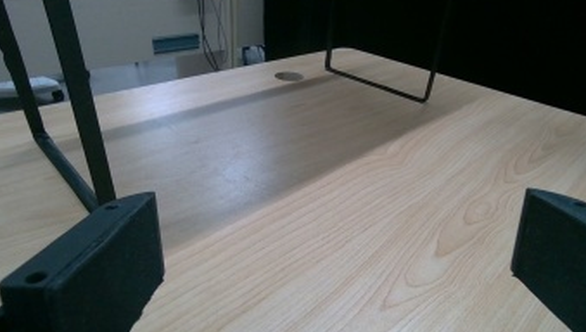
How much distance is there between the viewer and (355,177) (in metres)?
0.42

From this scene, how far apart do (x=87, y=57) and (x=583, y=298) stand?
1752 millimetres

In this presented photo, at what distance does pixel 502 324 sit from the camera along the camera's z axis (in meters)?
0.26

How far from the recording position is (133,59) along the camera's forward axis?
1.64 meters

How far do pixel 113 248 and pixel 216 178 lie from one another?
340 mm

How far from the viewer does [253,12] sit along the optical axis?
1894 mm

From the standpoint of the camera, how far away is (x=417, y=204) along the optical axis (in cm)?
38.3

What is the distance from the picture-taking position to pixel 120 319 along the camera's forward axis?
0.07m

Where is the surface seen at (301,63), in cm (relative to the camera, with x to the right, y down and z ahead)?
(1.9, -22.0, 81.4)

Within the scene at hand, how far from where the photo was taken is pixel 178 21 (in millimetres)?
1687

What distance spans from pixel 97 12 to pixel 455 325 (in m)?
1.65

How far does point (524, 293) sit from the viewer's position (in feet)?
0.94

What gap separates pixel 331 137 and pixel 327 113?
0.270ft

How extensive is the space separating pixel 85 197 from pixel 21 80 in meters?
0.14

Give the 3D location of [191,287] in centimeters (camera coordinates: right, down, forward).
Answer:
(-7.6, 9.1, 27.6)

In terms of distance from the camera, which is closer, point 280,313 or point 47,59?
point 280,313

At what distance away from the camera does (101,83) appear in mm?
2134

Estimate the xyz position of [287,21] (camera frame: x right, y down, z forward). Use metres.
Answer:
(-0.022, -0.636, 1.677)

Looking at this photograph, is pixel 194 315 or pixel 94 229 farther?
pixel 194 315

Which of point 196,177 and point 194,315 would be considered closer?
point 194,315

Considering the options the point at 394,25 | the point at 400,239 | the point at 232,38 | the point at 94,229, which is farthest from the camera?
the point at 232,38

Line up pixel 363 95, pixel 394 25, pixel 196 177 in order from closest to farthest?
pixel 196 177, pixel 363 95, pixel 394 25

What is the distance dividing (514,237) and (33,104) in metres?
0.51
